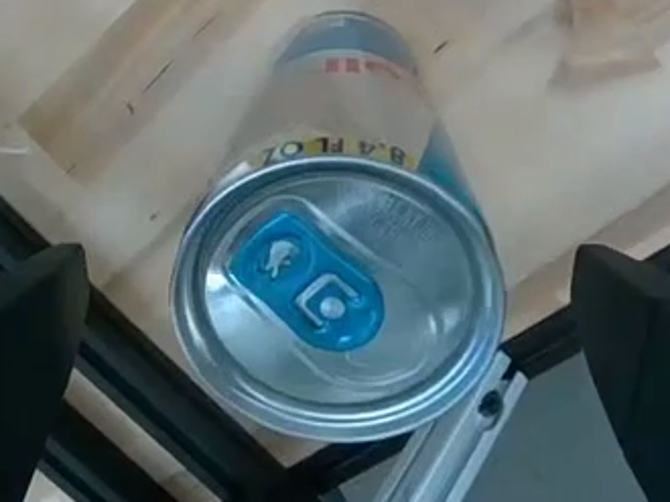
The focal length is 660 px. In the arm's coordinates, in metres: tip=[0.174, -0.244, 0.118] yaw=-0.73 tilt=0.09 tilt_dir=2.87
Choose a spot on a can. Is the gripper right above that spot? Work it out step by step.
Can: at (340, 281)
Where the gripper would land: (322, 273)
Offset right in the image ≈ 0.002 m
Offset up in the image ≈ 0.006 m
Image right, in the arm's axes = (cos(yaw), sin(yaw)) = (cos(-0.73), sin(-0.73)) = (0.745, -0.667)
Image up, in the arm's axes = (-sin(yaw), cos(yaw)) = (0.667, 0.745)
Move = offset right × image right + offset up × image up = 0.002 × (0.745, -0.667) + 0.006 × (0.667, 0.745) = (0.005, 0.003) m
Goal = tip + move = (0.174, -0.244) + (0.005, 0.003) = (0.179, -0.241) m
Distance to move = √(0.005² + 0.003²) = 0.006 m
Lined up (within 0.02 m)? 0.006 < 0.02, so yes
